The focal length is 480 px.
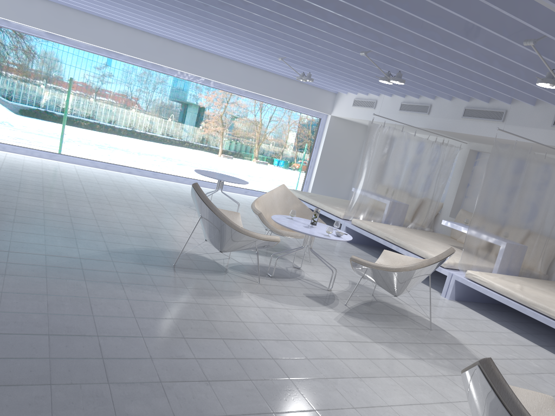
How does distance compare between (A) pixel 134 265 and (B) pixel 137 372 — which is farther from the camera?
(A) pixel 134 265

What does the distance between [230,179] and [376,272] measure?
3.49 m

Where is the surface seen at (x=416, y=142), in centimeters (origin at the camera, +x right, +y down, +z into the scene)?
(221, -105, 765)

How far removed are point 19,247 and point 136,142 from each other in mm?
6785

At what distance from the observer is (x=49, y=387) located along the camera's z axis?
213 centimetres

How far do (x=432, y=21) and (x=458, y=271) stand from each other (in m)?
3.05

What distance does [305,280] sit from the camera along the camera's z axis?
15.7 feet

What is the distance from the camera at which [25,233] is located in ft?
13.3

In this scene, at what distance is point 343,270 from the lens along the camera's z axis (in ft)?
18.4

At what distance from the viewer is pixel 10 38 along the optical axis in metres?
8.79

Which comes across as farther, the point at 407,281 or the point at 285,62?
the point at 285,62

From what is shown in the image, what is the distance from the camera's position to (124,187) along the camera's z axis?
286 inches

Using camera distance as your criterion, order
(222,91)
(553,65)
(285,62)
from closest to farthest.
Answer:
(553,65)
(285,62)
(222,91)

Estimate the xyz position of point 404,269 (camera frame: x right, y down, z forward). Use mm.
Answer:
(1053, 510, 3984)

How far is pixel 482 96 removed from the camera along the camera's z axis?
6530 mm

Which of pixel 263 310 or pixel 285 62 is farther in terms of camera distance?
pixel 285 62

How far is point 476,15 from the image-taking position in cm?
348

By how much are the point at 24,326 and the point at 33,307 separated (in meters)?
0.25

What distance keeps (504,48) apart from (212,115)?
295 inches

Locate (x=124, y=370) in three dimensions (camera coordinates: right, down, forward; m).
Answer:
(-0.76, 0.81, 2.40)

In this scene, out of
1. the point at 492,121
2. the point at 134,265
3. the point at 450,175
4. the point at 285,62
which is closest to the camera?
the point at 134,265

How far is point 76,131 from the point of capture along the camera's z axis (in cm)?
965

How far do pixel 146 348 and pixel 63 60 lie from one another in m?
8.23
